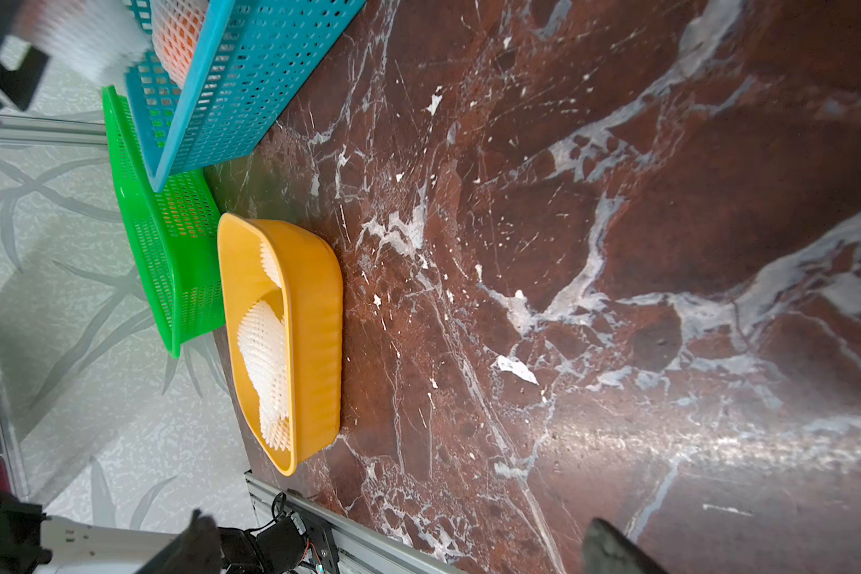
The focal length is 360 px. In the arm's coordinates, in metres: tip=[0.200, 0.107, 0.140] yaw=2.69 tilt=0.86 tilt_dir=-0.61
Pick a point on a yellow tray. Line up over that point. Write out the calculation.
Yellow tray: at (318, 335)
Where the gripper would land: (608, 371)
Gap right in the picture ≈ -0.224 m
Gap up in the picture ≈ -0.040 m, after correcting for the viewing angle (in raw pixels, the point is above the landing spot)
Picture right, in the arm's axes = (cos(yaw), sin(yaw)) = (cos(2.69), sin(2.69)) = (-0.900, 0.436)
Picture up, in the arm's axes = (-sin(yaw), cos(yaw)) = (-0.436, -0.900)
Move = gap right · picture right + gap up · picture up = -0.224 · (-0.900, 0.436) + (-0.040) · (-0.436, -0.900) = (0.219, -0.062) m
Target = tip + move = (0.200, 0.107) + (0.219, -0.062) = (0.419, 0.045) m
Length of the move = √(0.219² + (-0.062)²) = 0.228 m
Lined up before the move (within 0.02 m)? 0.228 ≥ 0.02, so no
